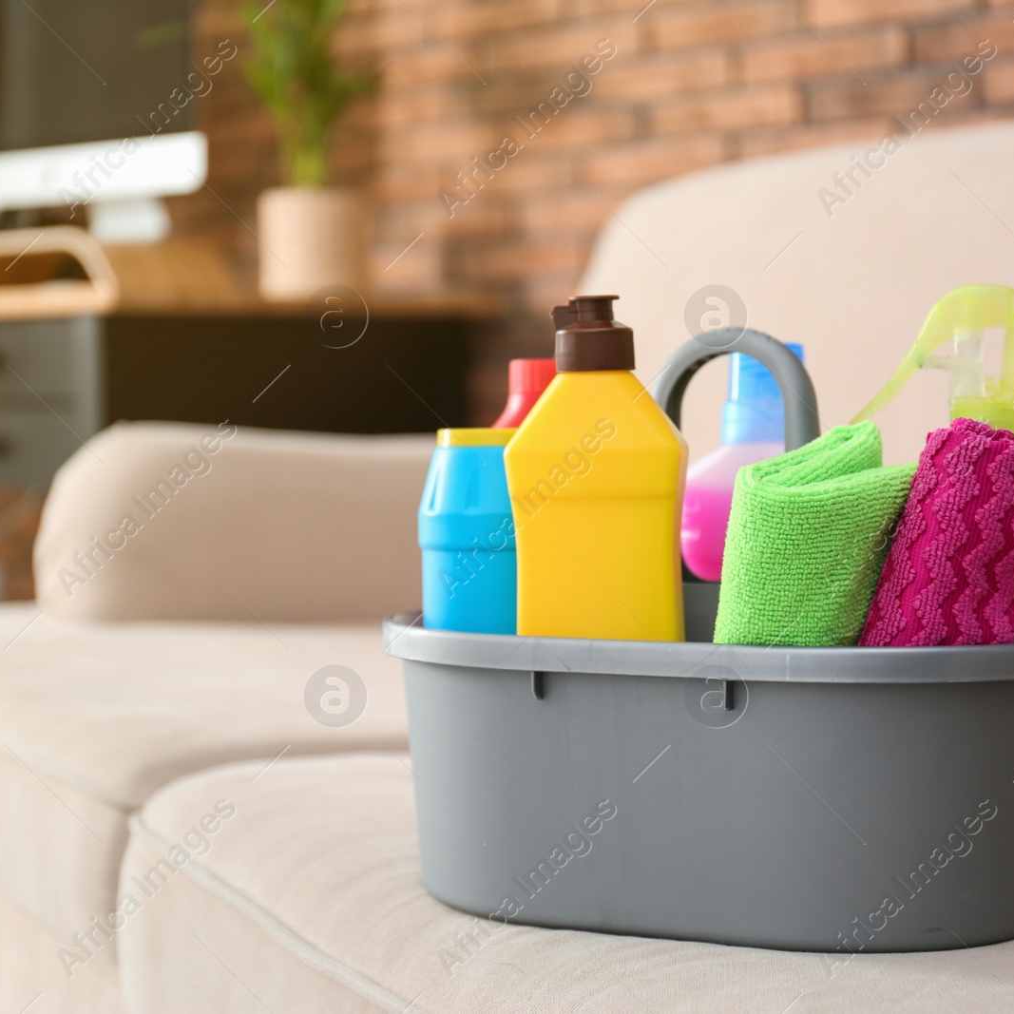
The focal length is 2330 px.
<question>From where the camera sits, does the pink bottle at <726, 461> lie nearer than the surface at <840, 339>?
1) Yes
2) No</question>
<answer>1</answer>
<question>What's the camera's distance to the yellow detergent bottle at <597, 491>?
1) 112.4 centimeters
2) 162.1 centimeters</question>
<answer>1</answer>
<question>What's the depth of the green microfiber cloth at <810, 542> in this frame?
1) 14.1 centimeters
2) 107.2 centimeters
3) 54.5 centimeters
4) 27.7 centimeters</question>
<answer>2</answer>
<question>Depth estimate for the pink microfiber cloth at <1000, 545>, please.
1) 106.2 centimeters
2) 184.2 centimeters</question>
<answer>1</answer>
